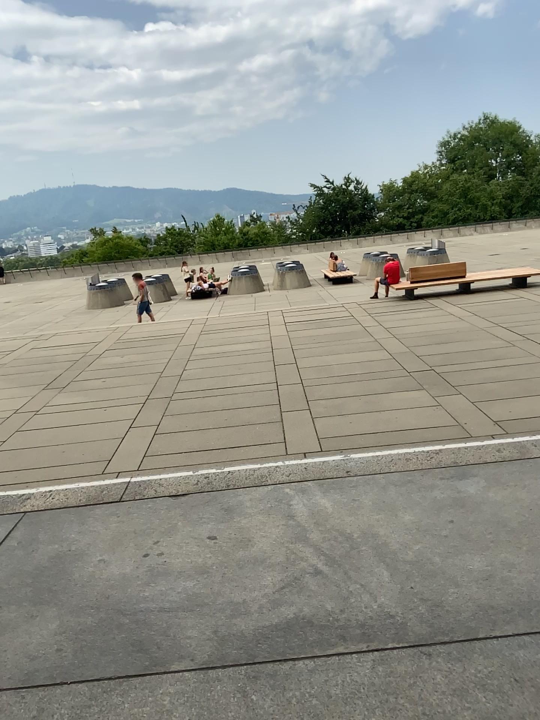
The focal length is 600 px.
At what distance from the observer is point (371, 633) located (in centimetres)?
207

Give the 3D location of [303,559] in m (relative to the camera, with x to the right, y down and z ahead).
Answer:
(0.14, 0.87, 2.57)

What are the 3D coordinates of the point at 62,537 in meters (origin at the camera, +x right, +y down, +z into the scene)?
(-1.04, 0.89, 2.97)

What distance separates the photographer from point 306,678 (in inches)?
74.6

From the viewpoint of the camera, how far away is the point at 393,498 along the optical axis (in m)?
3.04

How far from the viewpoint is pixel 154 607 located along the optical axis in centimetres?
234

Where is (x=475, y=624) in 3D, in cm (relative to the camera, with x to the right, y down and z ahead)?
(70, 92, 206)

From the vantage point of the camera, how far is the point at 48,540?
2.96 meters

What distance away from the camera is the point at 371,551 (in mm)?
2574

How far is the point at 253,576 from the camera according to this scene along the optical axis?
248cm

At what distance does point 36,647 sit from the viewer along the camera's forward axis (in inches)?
85.7

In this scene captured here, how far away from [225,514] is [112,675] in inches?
44.5

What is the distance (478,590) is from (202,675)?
105 centimetres

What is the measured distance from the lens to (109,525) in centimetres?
304

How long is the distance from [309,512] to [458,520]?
2.33ft
